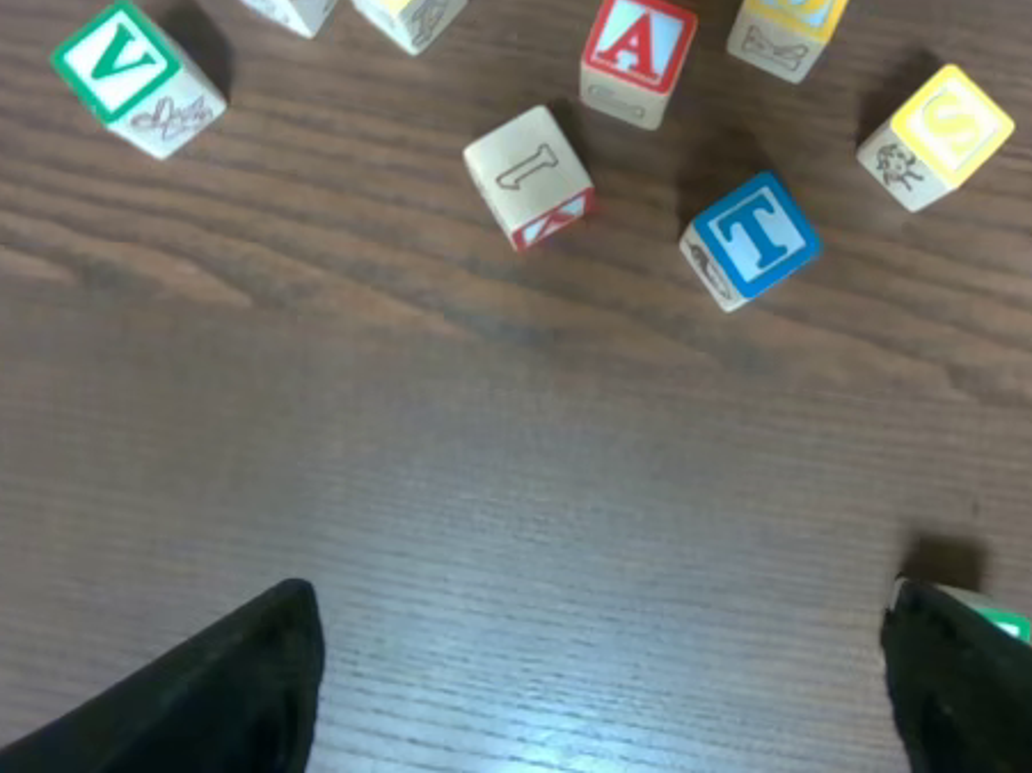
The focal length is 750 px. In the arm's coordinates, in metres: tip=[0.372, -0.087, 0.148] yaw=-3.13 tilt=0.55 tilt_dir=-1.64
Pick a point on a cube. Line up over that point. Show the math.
Cube: pixel (637, 51)
Going straight down, the gripper lands at: (568, 503)
Error right in the image ≈ 0.019 m
Error up in the image ≈ 0.142 m
Image right, in the arm's axes = (cos(yaw), sin(yaw)) = (cos(-3.13), sin(-3.13)) = (-1.000, -0.012)
Image up, in the arm's axes = (-sin(yaw), cos(yaw)) = (0.012, -1.000)
Move = error right · image right + error up · image up = 0.019 · (-1.000, -0.012) + 0.142 · (0.012, -1.000) = (-0.017, -0.142) m
New position = tip + move = (0.372, -0.087) + (-0.017, -0.142) = (0.355, -0.229) m
Distance to move = √((-0.017)² + (-0.142)²) = 0.143 m
Lined up to begin with (within 0.02 m)? 0.143 ≥ 0.02, so no
